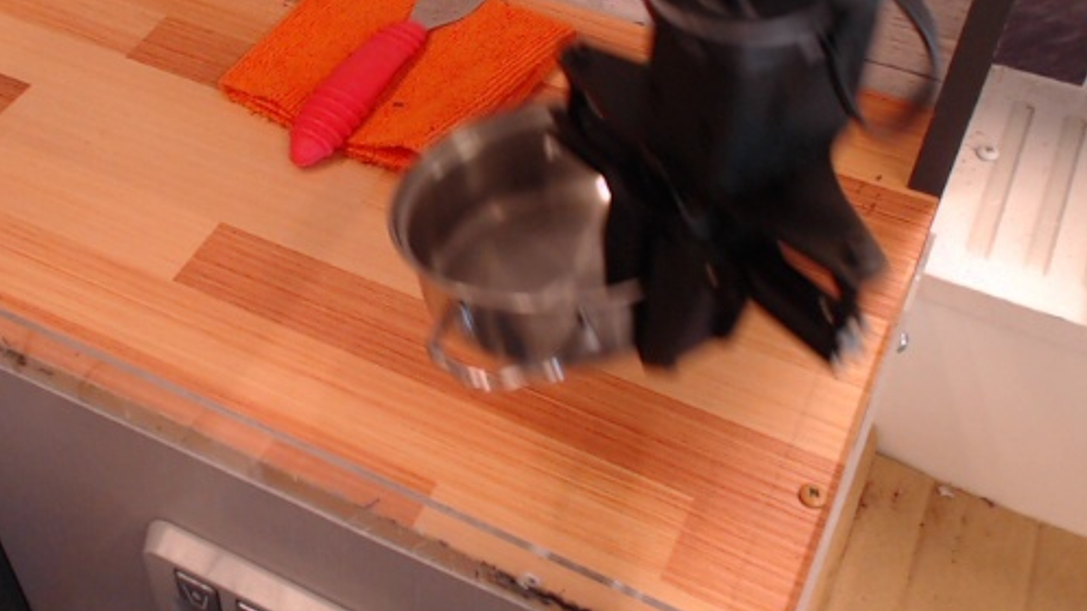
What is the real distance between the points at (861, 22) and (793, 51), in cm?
2.1
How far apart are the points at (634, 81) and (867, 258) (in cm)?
7.6
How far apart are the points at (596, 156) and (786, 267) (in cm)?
6.1
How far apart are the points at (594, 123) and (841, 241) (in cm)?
8.1
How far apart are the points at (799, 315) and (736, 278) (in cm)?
2.0
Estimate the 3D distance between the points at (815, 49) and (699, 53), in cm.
2.7
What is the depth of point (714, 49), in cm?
28.3
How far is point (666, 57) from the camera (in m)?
0.298
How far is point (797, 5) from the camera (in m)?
0.277
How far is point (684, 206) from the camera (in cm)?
32.4
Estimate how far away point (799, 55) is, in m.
0.291
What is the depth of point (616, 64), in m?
0.338
